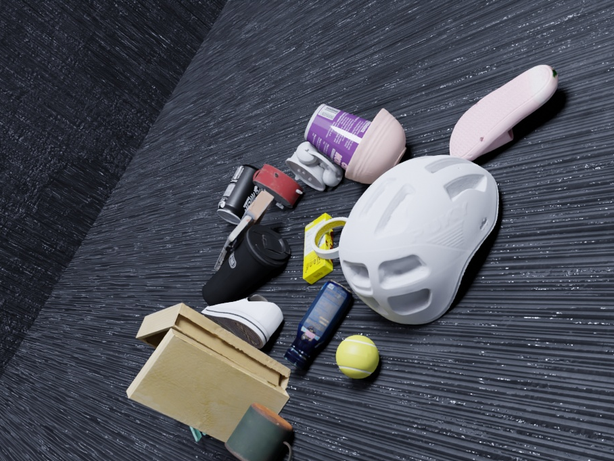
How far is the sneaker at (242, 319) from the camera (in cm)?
127.3
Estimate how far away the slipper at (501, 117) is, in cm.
100.8
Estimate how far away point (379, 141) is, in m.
1.149
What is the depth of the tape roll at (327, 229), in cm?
119.3
